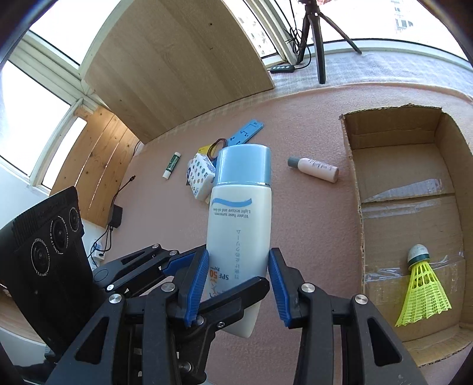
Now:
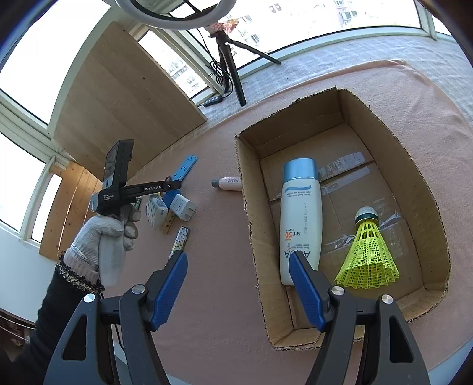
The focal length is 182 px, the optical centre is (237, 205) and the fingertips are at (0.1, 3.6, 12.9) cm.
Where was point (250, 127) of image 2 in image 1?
[357, 112]
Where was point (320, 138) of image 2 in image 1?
[412, 150]
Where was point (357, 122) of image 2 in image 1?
[448, 149]
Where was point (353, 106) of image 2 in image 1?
[451, 134]
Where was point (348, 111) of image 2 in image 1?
[443, 135]
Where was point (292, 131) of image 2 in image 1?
[391, 132]
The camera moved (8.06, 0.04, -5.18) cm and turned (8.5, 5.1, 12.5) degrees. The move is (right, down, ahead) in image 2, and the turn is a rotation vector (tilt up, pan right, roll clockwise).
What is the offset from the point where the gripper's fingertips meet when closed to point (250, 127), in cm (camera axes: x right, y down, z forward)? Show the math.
In image 1: (357, 112)
Lens distortion: too large to triangulate
Depth ≈ 23.2 cm
Right of the camera ≈ 1.7 cm
Down from the camera ≈ -10.6 cm
From the fingertips = (right, down, depth) - fingertips = (1.7, -10.6, 23.2) - (0.1, 3.6, 12.9) = (1.6, -14.2, 10.3) cm
Between the fingers? no
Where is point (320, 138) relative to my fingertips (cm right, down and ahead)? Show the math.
In image 1: (412, 150)
Lens distortion: too large to triangulate
Depth ≈ 23.3 cm
Right of the camera ≈ 12.1 cm
Down from the camera ≈ -9.7 cm
From the fingertips = (right, down, depth) - fingertips = (12.1, -9.7, 23.3) - (0.1, 3.6, 12.9) = (12.0, -13.3, 10.4) cm
Between the fingers? no
